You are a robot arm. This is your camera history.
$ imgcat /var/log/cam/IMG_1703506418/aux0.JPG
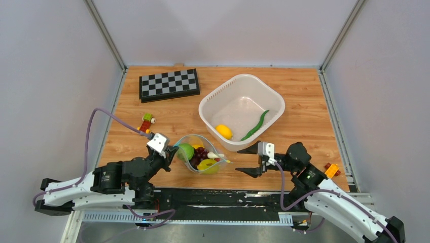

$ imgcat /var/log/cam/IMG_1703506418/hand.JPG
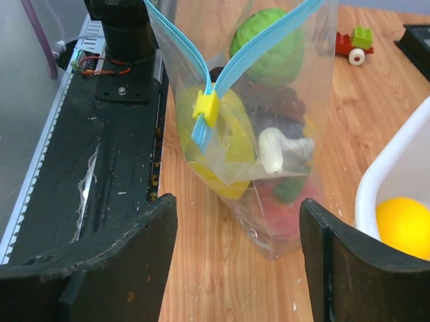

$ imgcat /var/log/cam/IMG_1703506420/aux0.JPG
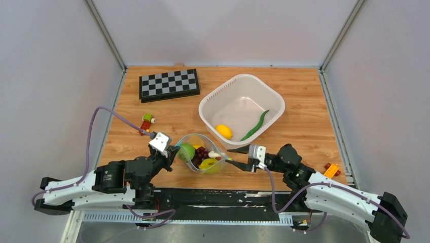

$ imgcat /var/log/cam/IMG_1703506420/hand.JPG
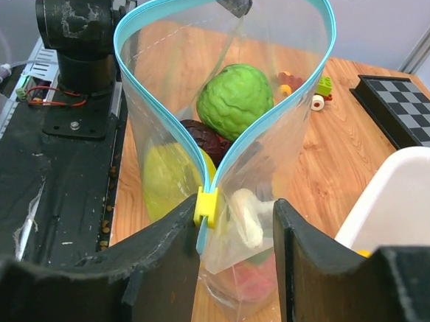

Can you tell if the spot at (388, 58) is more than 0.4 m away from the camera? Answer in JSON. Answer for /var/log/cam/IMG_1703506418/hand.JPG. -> {"estimate": true}
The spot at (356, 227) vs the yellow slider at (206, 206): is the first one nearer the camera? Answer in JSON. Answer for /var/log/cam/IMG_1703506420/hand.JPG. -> {"estimate": false}
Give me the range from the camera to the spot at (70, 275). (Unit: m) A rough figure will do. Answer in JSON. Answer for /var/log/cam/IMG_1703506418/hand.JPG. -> {"estimate_m": 0.07}
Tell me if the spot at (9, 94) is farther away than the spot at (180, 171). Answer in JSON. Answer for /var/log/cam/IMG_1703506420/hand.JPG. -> {"estimate": true}
